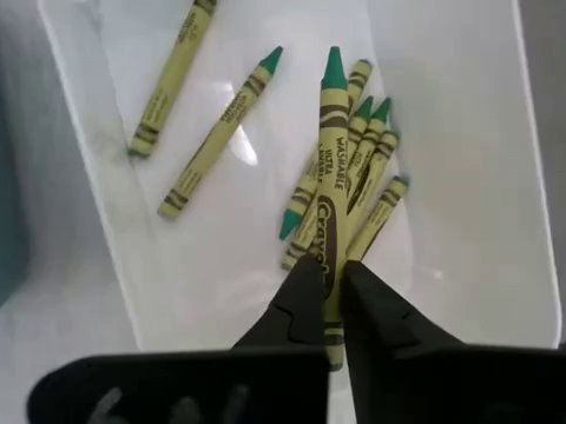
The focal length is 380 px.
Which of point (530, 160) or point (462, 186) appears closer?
point (530, 160)

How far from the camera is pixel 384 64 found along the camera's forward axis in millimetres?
185

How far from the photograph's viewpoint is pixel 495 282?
0.490 feet

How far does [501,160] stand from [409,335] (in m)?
0.103

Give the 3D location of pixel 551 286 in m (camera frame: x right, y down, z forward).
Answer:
(0.092, 0.026, 0.127)

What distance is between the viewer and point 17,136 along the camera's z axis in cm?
16.3

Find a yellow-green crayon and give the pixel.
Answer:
(326, 153)

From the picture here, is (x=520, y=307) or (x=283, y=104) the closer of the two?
(x=520, y=307)

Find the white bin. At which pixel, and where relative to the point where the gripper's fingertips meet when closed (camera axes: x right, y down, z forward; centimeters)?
(468, 177), offset (6.2, -3.3, 4.6)

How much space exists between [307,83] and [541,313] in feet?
0.449

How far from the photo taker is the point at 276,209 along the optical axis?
0.606 ft

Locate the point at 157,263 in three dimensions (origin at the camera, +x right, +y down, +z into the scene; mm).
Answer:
(-56, 23, 173)

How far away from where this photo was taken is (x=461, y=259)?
0.549 feet

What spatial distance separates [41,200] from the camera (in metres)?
0.166

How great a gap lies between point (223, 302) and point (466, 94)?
0.138 metres

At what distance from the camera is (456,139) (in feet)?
0.511

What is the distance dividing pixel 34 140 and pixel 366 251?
15.8 cm

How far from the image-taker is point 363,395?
0.251 feet

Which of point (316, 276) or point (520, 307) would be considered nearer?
point (316, 276)
